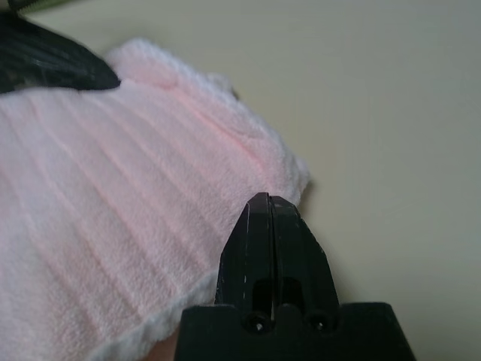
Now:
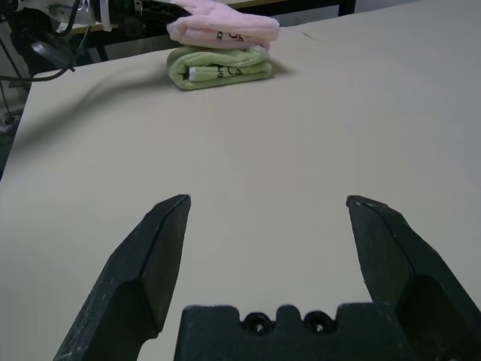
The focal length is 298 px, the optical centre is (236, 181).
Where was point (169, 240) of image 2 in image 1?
on the gripper
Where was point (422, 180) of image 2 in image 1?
[358, 84]
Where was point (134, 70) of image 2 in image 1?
out of view
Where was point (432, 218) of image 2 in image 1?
[382, 139]
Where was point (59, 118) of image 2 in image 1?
out of view
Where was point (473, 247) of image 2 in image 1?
[443, 170]
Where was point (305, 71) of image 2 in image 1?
out of view
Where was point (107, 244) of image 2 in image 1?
out of view
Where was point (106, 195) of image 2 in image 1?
out of view
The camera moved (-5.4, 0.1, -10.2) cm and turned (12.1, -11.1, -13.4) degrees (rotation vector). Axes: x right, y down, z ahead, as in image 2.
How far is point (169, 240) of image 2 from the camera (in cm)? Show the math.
Same point in image 1: it moves with the camera, so can't triangulate
Estimated depth ≈ 10.2 cm
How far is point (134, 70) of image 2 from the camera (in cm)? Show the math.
Same point in image 1: out of view, so can't triangulate
Estimated depth ≈ 58.6 cm
